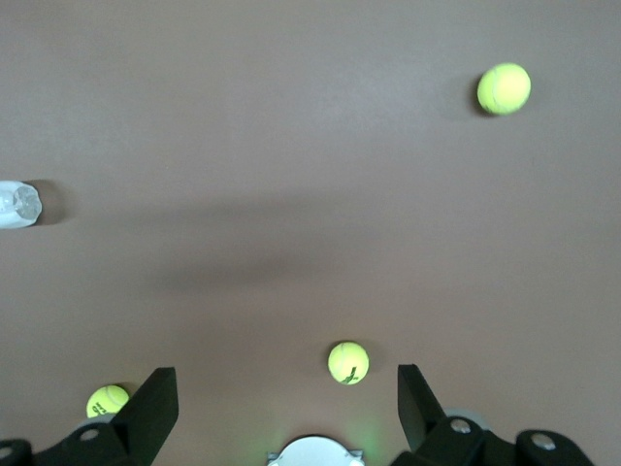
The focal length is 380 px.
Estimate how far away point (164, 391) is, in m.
0.139
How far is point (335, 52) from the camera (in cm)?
55.2
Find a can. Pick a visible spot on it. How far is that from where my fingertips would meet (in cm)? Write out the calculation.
Where the fingertips would meet: pixel (288, 371), depth ~ 16.4 cm
Can: pixel (18, 206), depth ~ 57.2 cm
Ahead = object depth - fingertip depth = 57.2 - 16.4 = 40.8 cm
Right of the fingertips ~ -44.2 cm
Down from the fingertips ~ -10.3 cm
Total distance = sqrt(ahead**2 + right**2 + down**2) = sqrt(40.8**2 + (-44.2)**2 + (-10.3)**2) = 61.0 cm
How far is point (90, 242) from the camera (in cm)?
63.9
